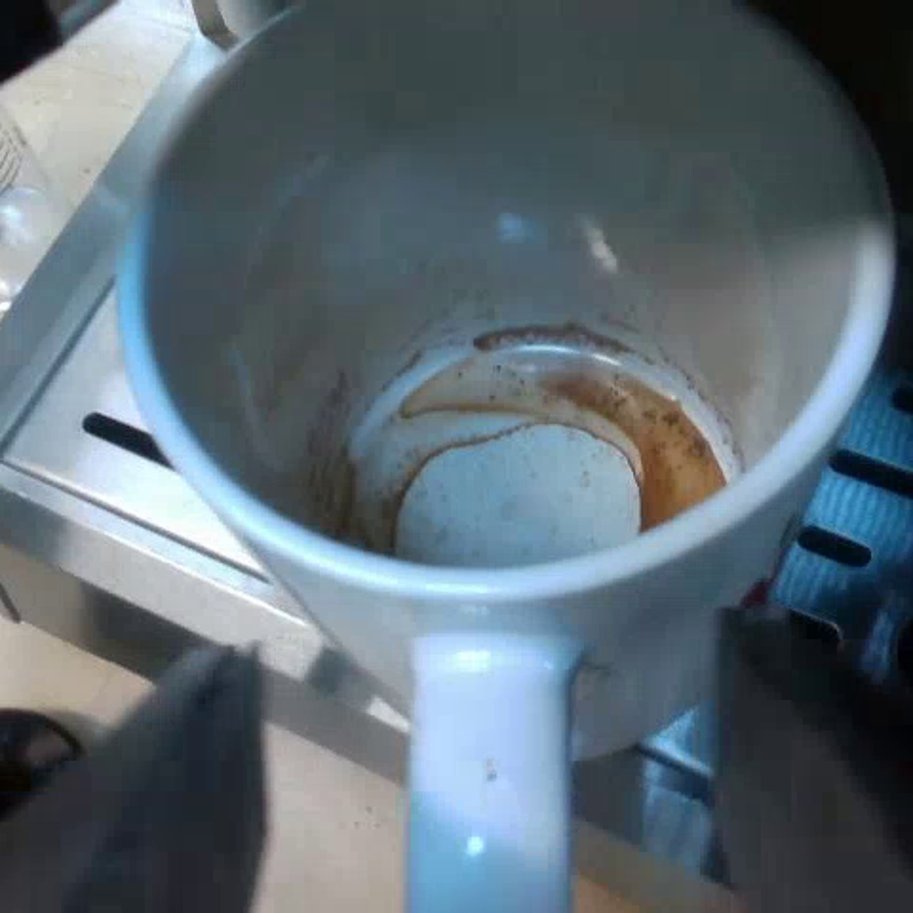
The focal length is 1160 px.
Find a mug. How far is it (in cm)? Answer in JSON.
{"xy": [505, 293], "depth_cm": 18.7}
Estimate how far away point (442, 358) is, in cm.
19.4
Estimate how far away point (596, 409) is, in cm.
19.3
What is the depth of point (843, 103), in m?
0.134
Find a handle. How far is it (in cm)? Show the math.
Position in the image: (491, 702)
Edge pixels: (412, 772), (570, 776)
Size in the image = √((570 - 412)² + (776 - 772)²) = 158 px
True size ≈ 1.6 cm
Depth = focal length × true size / size in the image = 1160 × 1.6 / 158 = 11.7 cm
